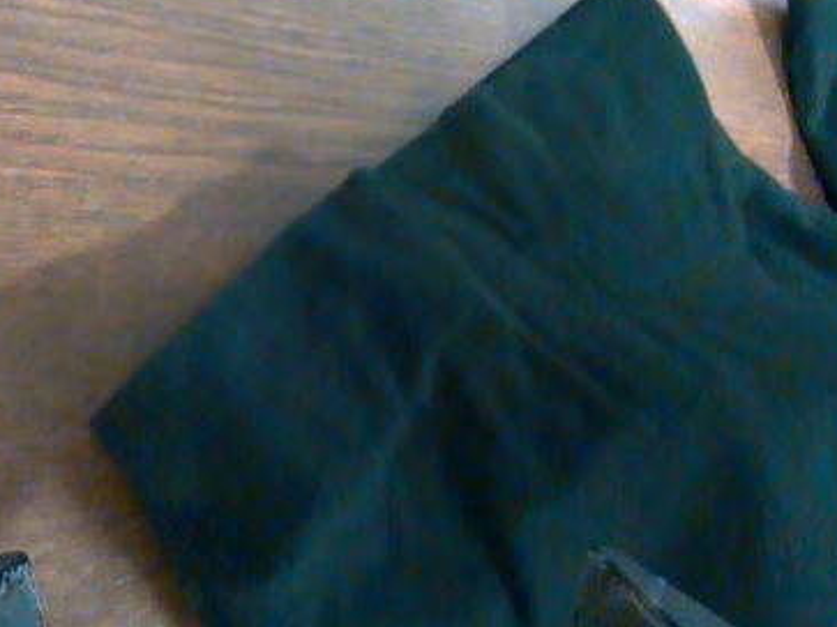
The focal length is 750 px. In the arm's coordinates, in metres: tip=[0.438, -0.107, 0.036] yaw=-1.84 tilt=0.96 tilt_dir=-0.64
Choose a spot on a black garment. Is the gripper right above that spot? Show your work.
Black garment: pixel (566, 349)
Going straight down, the gripper lands at: (179, 608)
Offset right in the image: about 0.095 m
Offset up in the image: about 0.066 m
Image right, in the arm's axes = (cos(yaw), sin(yaw)) = (cos(-1.84), sin(-1.84)) = (-0.266, -0.964)
Image up, in the arm's axes = (-sin(yaw), cos(yaw)) = (0.964, -0.266)
Move = offset right * image right + offset up * image up = 0.095 * (-0.266, -0.964) + 0.066 * (0.964, -0.266) = (0.038, -0.109) m
New position = tip + move = (0.438, -0.107) + (0.038, -0.109) = (0.476, -0.216) m
Distance to move = sqrt(0.038^2 + (-0.109)^2) = 0.115 m
Lined up (within 0.02 m)? 0.115 >= 0.02, so no
